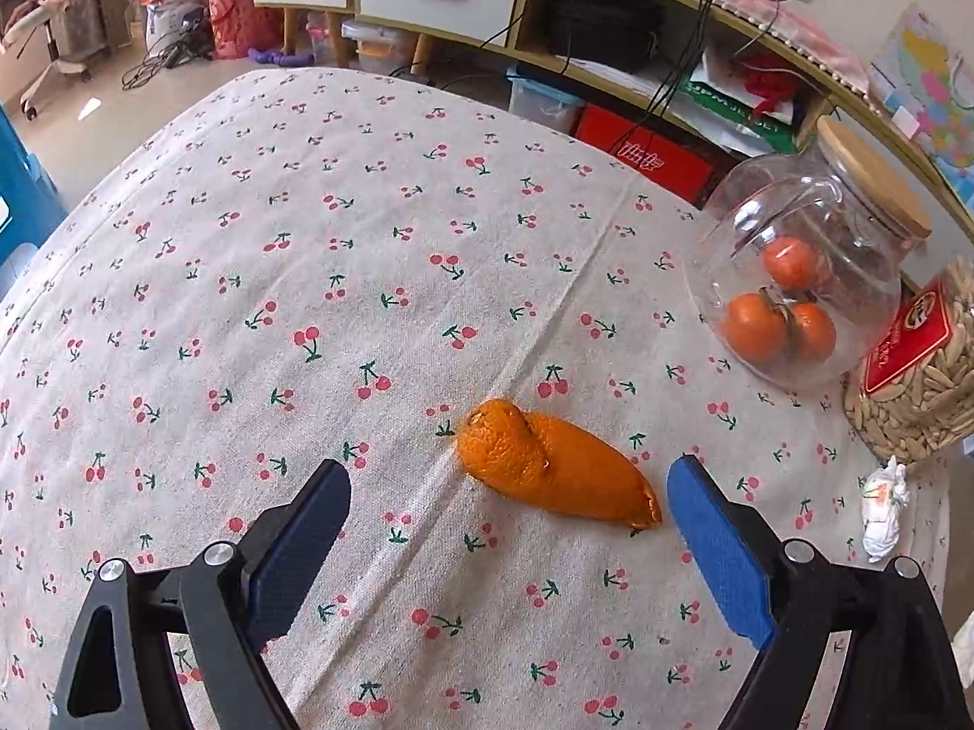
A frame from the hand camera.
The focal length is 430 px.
distance between the orange peel seen at column 553, row 470 and the cherry-print tablecloth seen at column 308, row 236 (inches): 6.6
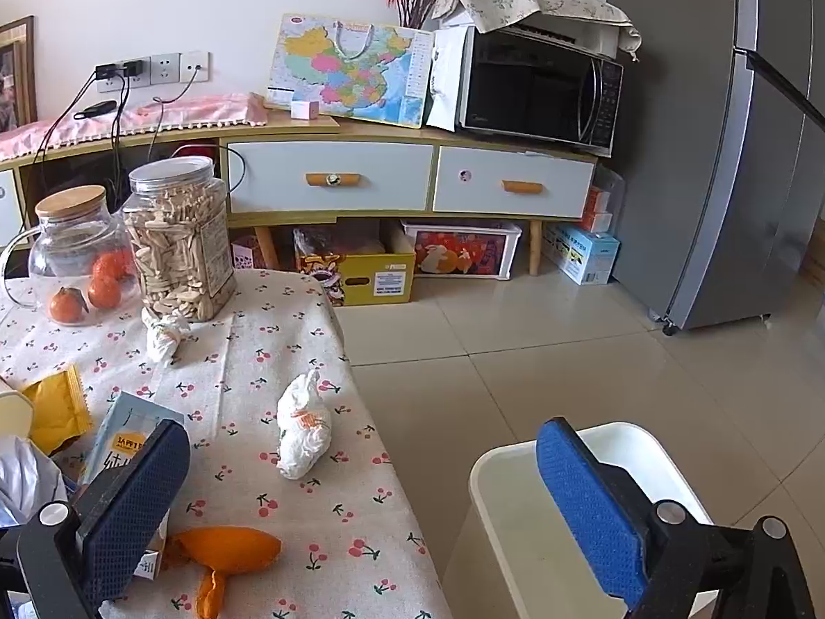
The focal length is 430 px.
distance between the wadded white tissue seen at column 303, row 429 and the orange peel seen at column 227, row 554 (inches): 4.0
